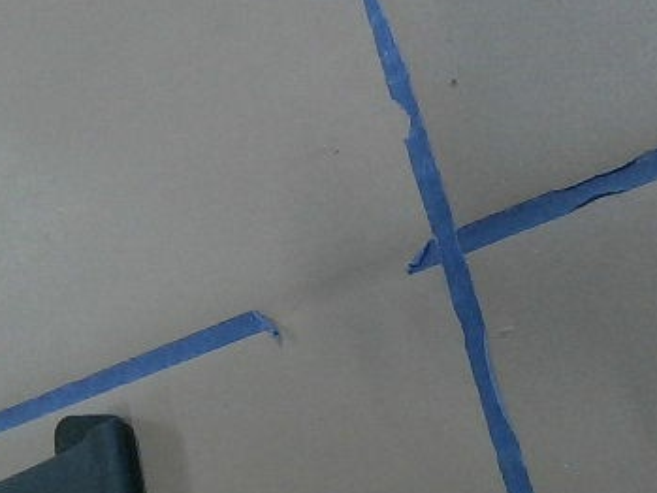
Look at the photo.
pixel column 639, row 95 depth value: 11.6 inches
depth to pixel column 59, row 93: 16.9 inches
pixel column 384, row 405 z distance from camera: 13.0 inches
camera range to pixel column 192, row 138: 15.2 inches
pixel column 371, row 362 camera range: 13.2 inches
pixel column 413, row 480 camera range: 12.7 inches
